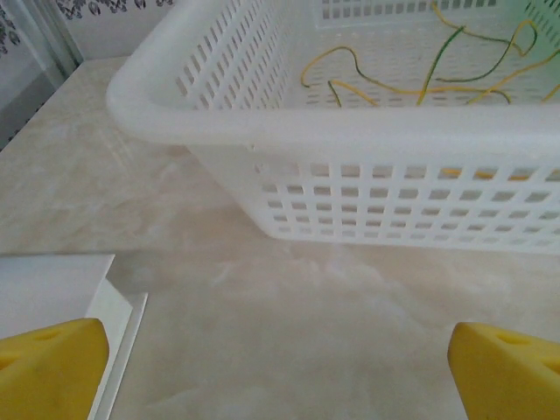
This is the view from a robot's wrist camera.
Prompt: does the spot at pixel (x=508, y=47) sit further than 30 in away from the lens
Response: Nope.

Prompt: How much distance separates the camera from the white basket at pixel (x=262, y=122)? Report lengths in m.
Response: 0.092 m.

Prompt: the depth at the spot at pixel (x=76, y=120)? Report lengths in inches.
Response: 12.8 in.

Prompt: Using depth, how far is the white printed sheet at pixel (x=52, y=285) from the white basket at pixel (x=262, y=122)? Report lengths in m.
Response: 0.121 m.

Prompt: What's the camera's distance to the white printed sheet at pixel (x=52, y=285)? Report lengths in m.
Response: 0.147 m.

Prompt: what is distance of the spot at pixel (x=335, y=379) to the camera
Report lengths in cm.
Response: 14.4 cm.

